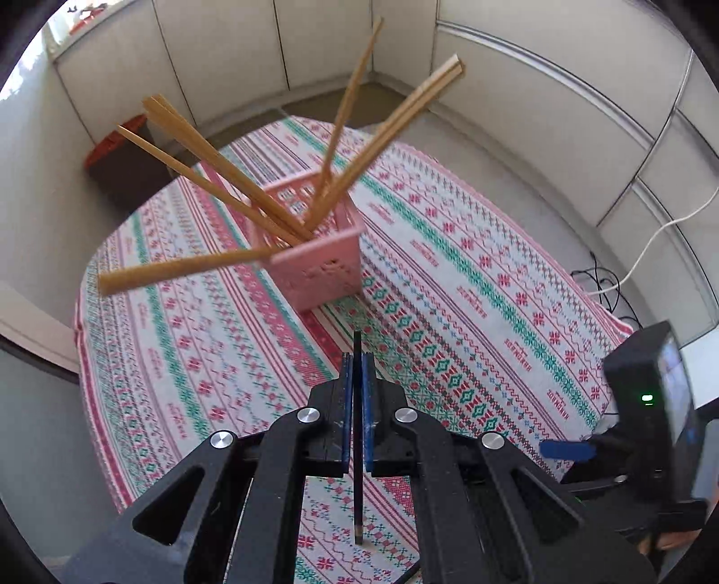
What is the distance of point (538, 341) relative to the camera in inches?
9.24

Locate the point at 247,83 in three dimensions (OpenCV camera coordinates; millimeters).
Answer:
(-416, -780, 745)

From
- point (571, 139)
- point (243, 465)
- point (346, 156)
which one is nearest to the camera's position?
point (243, 465)

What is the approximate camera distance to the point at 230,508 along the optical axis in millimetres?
49

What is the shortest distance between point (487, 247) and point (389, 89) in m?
1.089

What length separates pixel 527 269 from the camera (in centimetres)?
27.2

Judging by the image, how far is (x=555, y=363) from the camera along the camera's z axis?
22.3 cm

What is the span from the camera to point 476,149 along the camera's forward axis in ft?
2.518

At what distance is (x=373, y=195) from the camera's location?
322 millimetres

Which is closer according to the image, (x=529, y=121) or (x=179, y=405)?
(x=179, y=405)

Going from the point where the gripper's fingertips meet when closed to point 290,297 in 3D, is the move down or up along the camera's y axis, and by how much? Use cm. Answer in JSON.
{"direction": "up", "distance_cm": 3.1}

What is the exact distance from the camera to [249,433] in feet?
0.673

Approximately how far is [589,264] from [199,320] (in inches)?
33.99

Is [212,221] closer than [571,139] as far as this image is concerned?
Yes

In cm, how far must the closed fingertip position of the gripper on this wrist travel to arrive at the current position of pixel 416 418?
5.5

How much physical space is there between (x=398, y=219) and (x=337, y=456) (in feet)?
0.899

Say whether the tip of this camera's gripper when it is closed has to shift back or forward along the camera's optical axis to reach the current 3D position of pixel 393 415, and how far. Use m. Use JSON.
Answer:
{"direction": "back", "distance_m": 0.050}

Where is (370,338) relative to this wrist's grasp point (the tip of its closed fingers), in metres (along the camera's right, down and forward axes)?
(0.009, 0.006, 0.113)

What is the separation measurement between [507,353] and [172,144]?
1.189 m

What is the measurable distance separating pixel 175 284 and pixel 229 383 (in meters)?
0.143

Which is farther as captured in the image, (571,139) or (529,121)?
(529,121)

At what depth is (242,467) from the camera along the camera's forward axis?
0.063m

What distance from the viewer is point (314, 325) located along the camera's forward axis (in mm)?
250

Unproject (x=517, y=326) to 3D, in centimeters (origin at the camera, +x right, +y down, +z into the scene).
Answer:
(15.7, 3.3, 24.3)

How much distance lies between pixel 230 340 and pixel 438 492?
24.2 centimetres

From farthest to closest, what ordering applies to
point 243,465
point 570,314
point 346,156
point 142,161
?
point 142,161, point 346,156, point 570,314, point 243,465

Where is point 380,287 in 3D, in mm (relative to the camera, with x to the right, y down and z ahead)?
(20, -5, 266)
